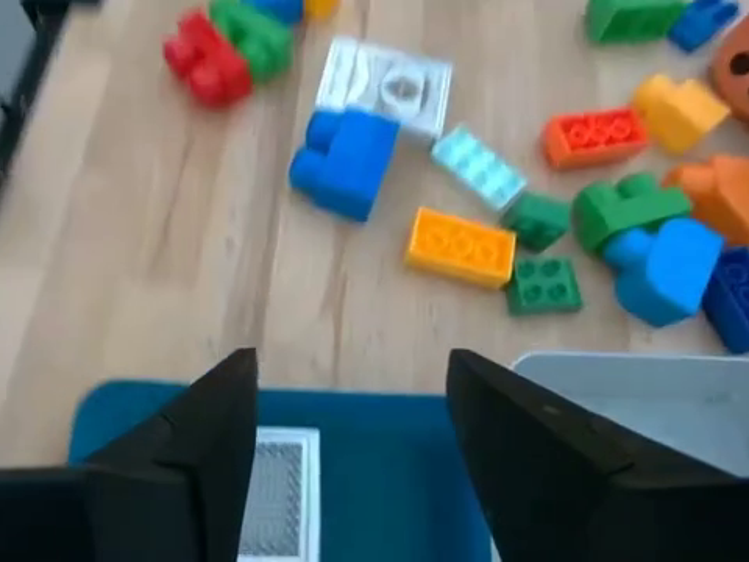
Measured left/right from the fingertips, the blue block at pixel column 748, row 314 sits 263mm right.
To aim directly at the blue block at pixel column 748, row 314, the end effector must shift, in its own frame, down.
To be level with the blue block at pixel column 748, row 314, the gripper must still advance 189mm.
